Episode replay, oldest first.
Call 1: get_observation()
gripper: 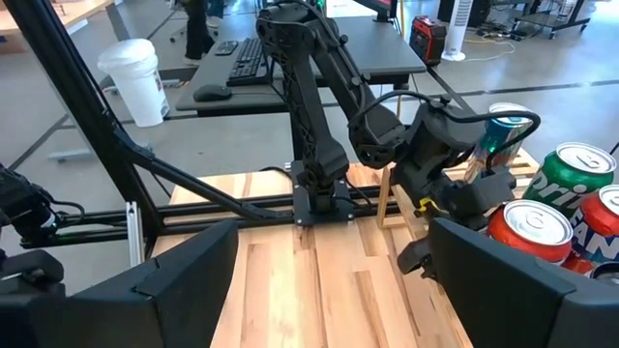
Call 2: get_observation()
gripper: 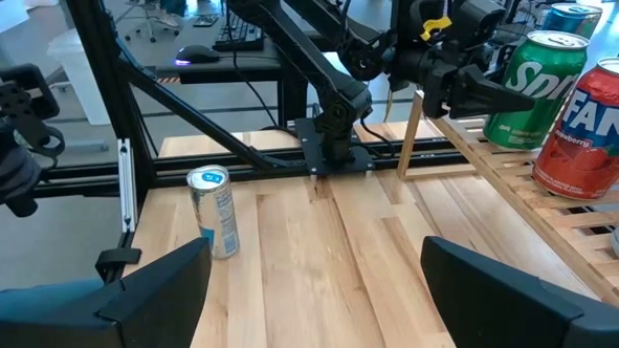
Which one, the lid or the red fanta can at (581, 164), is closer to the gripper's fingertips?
red fanta can
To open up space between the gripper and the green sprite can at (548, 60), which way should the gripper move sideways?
left
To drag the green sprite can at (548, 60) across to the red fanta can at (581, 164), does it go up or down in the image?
down
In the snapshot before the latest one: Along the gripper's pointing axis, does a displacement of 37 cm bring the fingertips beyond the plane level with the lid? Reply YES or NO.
YES
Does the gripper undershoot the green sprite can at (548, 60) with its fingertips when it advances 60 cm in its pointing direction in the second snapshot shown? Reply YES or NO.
NO
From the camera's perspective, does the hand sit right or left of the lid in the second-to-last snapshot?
left
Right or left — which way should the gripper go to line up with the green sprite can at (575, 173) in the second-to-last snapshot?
right
